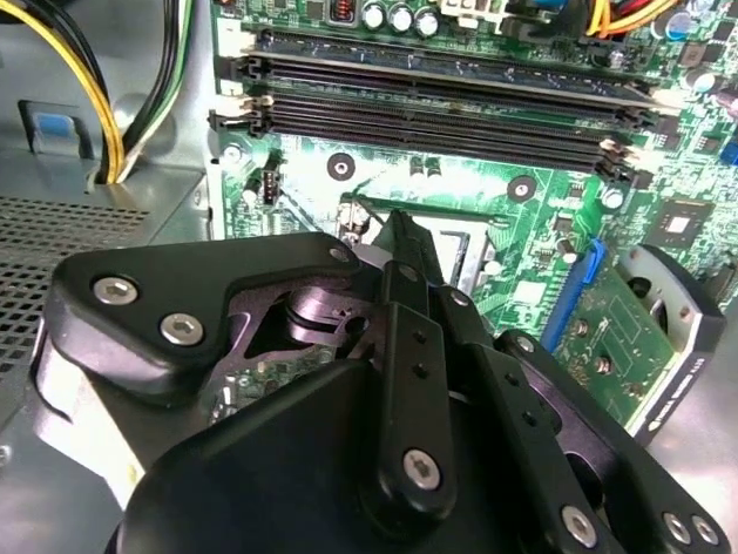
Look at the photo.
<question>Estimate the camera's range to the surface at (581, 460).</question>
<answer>0.104 metres</answer>
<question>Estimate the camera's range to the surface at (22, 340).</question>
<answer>0.110 metres</answer>
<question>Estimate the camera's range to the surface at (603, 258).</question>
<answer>0.196 metres</answer>
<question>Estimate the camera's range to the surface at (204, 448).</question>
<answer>0.061 metres</answer>
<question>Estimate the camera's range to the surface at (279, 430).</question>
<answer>0.069 metres</answer>
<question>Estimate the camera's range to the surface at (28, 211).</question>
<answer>0.159 metres</answer>
